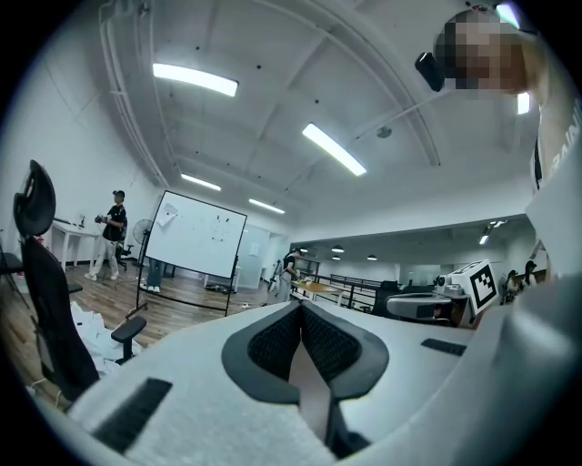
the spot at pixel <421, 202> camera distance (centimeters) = 205
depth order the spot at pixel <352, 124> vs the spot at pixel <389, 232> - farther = spot at pixel <389, 232>
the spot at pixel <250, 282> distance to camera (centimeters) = 469
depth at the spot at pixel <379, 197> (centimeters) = 288
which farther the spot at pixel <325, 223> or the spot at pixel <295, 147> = spot at pixel <325, 223>
